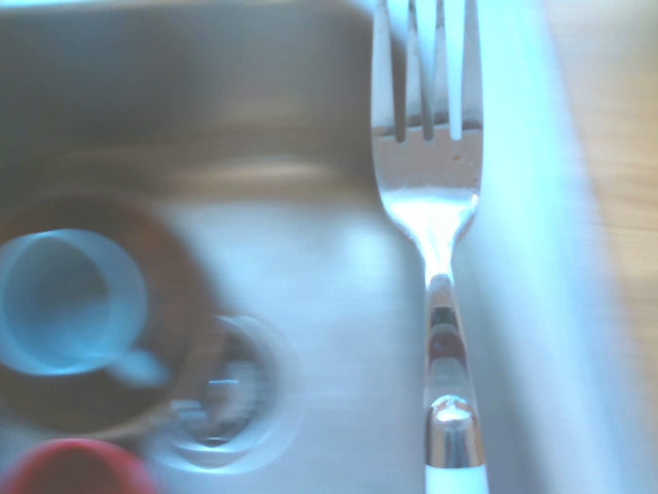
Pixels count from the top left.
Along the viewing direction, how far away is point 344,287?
It's about 18.5 inches away.
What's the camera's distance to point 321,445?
Looks like 17.7 inches.
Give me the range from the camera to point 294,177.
Close to 19.1 inches.
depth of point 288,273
The camera is 18.7 inches from point 288,273.
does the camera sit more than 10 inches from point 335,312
Yes
